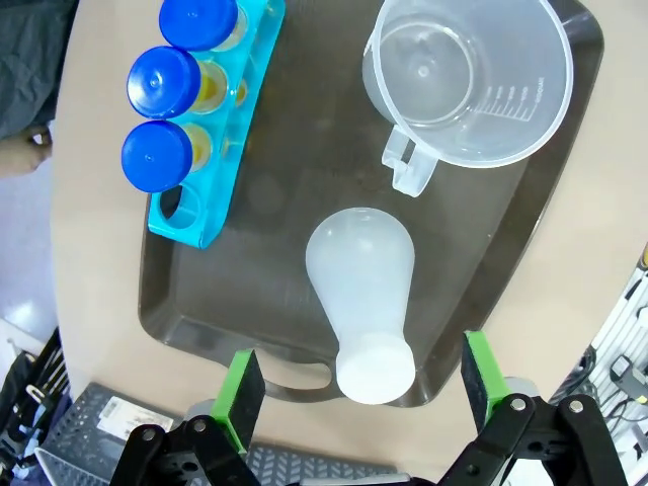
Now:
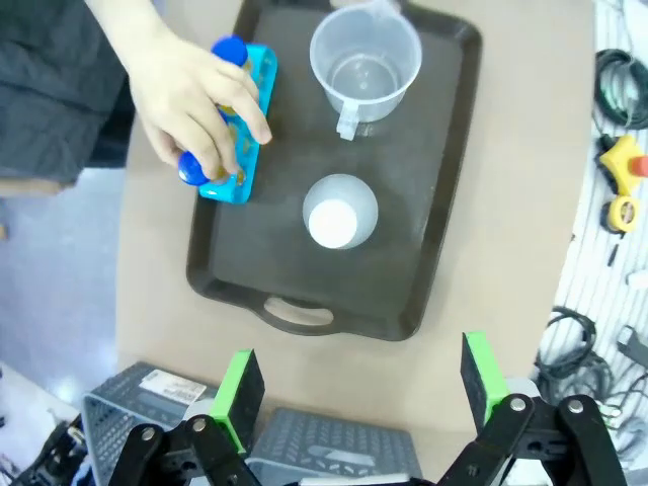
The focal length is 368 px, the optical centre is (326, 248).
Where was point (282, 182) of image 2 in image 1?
[278, 204]
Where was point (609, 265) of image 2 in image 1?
[626, 298]
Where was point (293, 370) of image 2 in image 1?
[275, 412]
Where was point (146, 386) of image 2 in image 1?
[105, 426]
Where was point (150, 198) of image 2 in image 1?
[85, 202]
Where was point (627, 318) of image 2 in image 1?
[625, 348]
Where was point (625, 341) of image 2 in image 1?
[619, 372]
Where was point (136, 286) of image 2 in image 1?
[79, 306]
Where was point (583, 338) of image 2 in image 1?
[581, 364]
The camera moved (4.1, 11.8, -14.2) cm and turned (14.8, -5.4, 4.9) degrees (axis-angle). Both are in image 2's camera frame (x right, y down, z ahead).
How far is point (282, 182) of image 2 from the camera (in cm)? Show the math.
Match in image 1: (278, 204)
Lens distortion: small
Corrected for the turn = (278, 204) rotated by (-14.8, 5.4, -4.9) degrees = (314, 302)
Parallax in y = 302 - 182 = 120 px
Pixels from centre = 302 - 248 = 54 px
Depth = (focal length * move down - pixels from centre * move ahead) / parallax = (368 * 11.8 - 54 * (-14.2)) / 120 = (4342.4 - (-766.8)) / 120 = 5109.2 / 120 = 42.6 cm
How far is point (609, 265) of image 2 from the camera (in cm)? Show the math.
Match in image 1: (626, 298)
Lens distortion: too large to triangulate
Depth: about 52.8 cm
